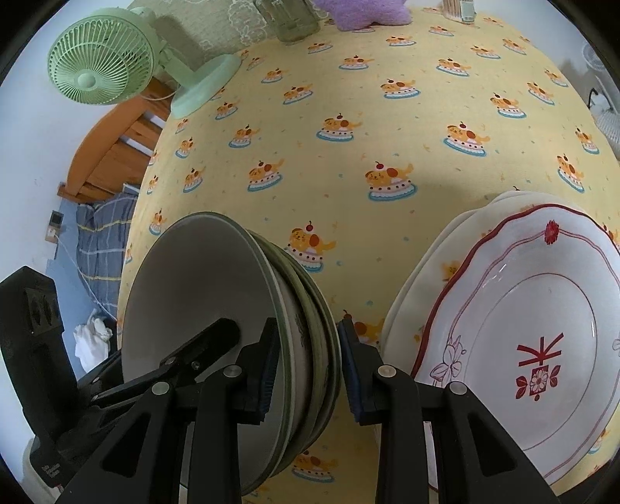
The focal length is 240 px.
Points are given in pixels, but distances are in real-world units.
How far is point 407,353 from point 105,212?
114.5 centimetres

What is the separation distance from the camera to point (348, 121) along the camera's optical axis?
189mm

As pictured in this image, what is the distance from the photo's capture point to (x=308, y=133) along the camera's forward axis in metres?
0.203

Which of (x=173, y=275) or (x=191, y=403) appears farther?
(x=173, y=275)

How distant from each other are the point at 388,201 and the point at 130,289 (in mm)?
349

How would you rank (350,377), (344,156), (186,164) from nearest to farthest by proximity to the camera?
(350,377) → (344,156) → (186,164)

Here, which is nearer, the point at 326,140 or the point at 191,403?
the point at 191,403

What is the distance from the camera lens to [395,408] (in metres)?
0.058

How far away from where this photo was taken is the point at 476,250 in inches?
3.50

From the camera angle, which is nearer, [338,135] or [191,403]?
[191,403]

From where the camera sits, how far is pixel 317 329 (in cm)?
9.1

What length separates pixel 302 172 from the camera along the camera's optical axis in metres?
0.196

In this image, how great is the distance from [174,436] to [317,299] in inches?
3.09

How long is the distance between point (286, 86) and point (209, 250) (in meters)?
0.245

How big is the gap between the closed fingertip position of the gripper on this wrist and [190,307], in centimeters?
7.7

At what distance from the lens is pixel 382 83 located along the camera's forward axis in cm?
18.3

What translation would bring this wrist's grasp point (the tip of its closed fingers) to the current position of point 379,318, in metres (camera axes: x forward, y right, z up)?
(0.021, 0.046, 0.002)

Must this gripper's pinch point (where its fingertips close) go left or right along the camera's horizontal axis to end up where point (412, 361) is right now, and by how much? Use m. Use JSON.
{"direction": "right", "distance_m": 0.047}

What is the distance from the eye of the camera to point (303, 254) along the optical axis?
0.181 meters

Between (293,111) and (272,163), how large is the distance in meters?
0.069

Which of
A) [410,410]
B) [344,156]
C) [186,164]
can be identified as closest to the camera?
[410,410]

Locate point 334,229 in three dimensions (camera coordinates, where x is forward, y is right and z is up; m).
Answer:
(0.175, 0.019, 0.027)

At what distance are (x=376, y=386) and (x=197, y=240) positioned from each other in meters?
0.105

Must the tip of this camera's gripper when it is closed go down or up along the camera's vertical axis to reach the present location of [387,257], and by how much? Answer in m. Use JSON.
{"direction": "up", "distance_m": 0.042}

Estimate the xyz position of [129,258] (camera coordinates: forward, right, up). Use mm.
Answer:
(293, -274, 11)

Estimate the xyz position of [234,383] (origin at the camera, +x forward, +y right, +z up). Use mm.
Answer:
(70, -24, -39)

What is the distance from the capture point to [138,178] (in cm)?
73.6
